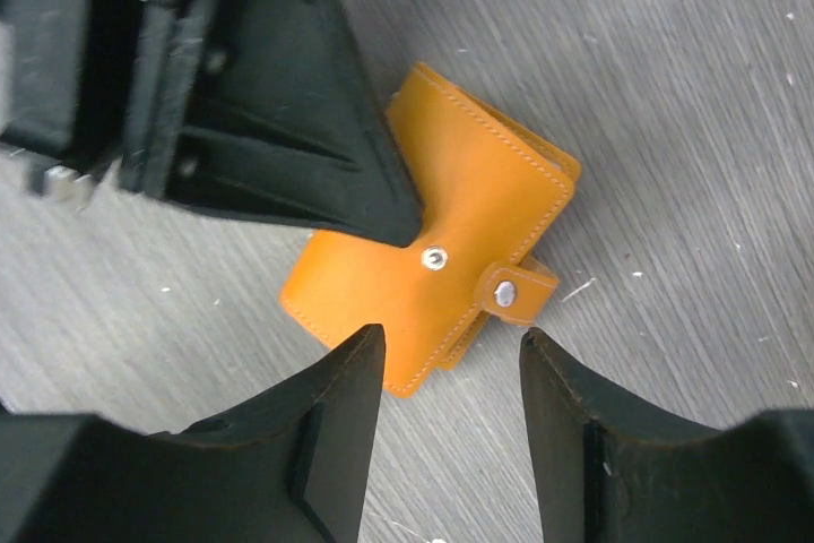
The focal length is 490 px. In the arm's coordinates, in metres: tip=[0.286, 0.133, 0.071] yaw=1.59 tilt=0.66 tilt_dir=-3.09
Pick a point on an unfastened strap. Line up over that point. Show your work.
Unfastened strap: at (516, 287)
Going straight down, the gripper lands at: (451, 309)
Offset right in the picture ≈ 0.023 m
Offset up in the picture ≈ 0.010 m
Picture right, in the arm's axes = (cos(yaw), sin(yaw)) = (cos(1.59), sin(1.59)) = (-0.019, 1.000)
Picture up, in the arm's axes = (-sin(yaw), cos(yaw)) = (-1.000, -0.019)
Move = offset right × picture right + offset up × picture up = 0.023 × (-0.019, 1.000) + 0.010 × (-1.000, -0.019) = (-0.010, 0.023) m
Goal = tip + move = (0.286, 0.133) + (-0.010, 0.023) = (0.276, 0.156) m
Length of the move = √((-0.010)² + 0.023²) = 0.025 m
Lined up before the move (within 0.02 m)? 0.025 ≥ 0.02, so no
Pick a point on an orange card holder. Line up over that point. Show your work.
Orange card holder: at (495, 178)
Going straight down, the gripper lands at: (451, 309)
Offset right in the picture ≈ 0.016 m
Offset up in the picture ≈ 0.048 m
Picture right, in the arm's axes = (cos(yaw), sin(yaw)) = (cos(1.59), sin(1.59)) = (-0.019, 1.000)
Picture up, in the arm's axes = (-sin(yaw), cos(yaw)) = (-1.000, -0.019)
Move = offset right × picture right + offset up × picture up = 0.016 × (-0.019, 1.000) + 0.048 × (-1.000, -0.019) = (-0.048, 0.015) m
Goal = tip + move = (0.286, 0.133) + (-0.048, 0.015) = (0.238, 0.148) m
Length of the move = √((-0.048)² + 0.015²) = 0.050 m
Lined up before the move (within 0.02 m)? 0.050 ≥ 0.02, so no
